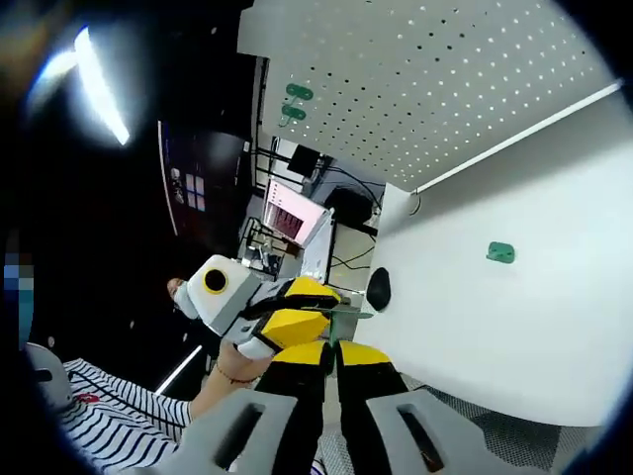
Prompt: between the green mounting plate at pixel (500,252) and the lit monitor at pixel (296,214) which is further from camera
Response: the lit monitor

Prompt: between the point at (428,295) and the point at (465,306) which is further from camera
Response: the point at (428,295)

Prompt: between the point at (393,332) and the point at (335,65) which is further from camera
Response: the point at (393,332)

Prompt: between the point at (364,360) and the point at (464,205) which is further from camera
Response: the point at (464,205)

